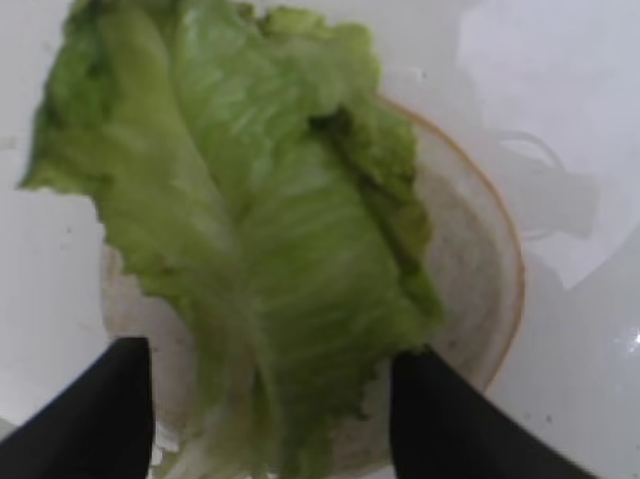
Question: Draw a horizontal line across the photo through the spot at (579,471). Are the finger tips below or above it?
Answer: above

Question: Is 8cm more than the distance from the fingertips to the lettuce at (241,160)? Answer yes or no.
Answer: yes

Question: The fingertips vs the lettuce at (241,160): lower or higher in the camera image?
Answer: lower

